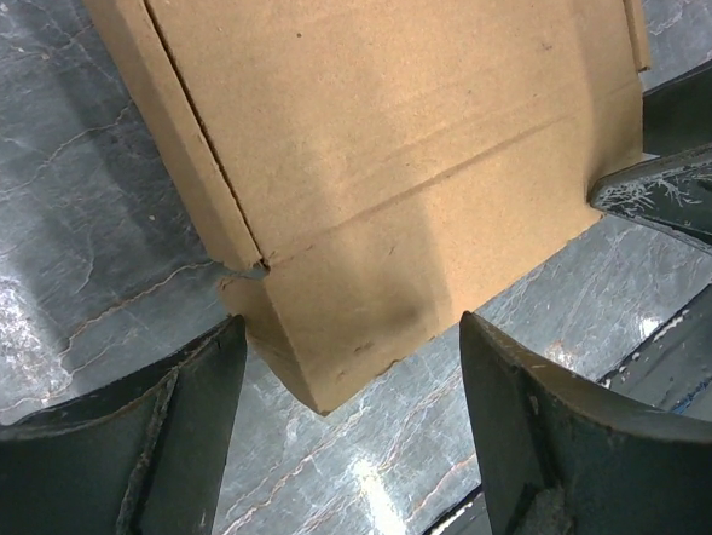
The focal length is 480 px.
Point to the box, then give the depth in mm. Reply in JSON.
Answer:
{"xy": [363, 193], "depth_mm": 132}

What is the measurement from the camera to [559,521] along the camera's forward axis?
7.7 centimetres

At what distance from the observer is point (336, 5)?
0.12m

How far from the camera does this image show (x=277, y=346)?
0.14m

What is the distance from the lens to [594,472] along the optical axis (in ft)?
0.21

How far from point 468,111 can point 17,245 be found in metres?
0.14

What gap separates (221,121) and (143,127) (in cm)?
5.6

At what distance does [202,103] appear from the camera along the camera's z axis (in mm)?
108

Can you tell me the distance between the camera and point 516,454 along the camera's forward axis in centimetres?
9.6

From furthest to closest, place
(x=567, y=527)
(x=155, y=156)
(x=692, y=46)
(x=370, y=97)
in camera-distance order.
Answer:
(x=692, y=46) > (x=155, y=156) > (x=370, y=97) > (x=567, y=527)

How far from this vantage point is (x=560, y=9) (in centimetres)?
16.2

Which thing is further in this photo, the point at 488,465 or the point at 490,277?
the point at 490,277

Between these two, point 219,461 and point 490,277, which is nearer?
point 219,461

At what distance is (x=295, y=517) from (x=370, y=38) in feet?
0.58

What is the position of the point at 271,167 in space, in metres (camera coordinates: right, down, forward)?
(-0.021, -0.025, 0.118)

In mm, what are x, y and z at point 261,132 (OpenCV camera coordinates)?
(-23, -33, 116)

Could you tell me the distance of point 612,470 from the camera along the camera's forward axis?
0.199 ft

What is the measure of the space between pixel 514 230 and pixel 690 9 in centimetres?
25.0
